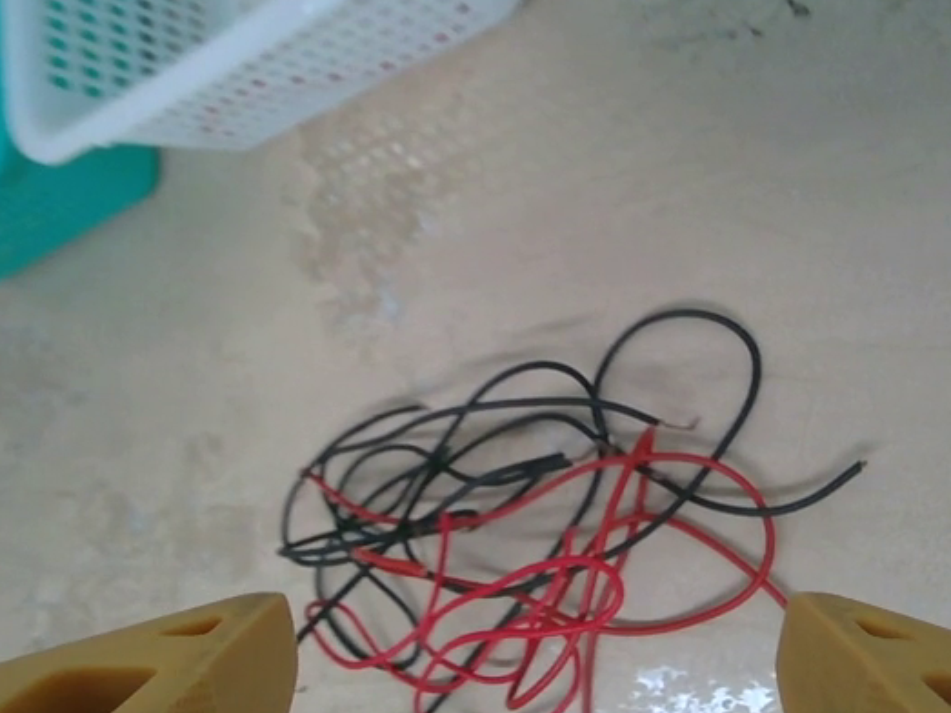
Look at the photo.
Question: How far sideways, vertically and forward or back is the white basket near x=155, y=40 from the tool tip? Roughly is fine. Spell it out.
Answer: Eight inches left / two inches up / fourteen inches forward.

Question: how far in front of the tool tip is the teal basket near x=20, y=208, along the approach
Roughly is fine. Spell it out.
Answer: Thirteen inches.

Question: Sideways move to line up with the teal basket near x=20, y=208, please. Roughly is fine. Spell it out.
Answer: Eleven inches left.

